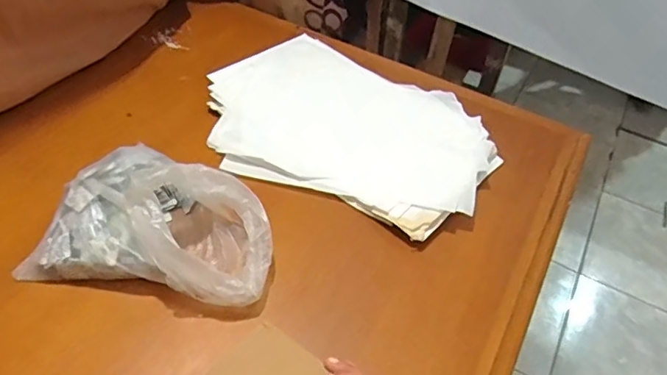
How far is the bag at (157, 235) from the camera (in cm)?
62.4
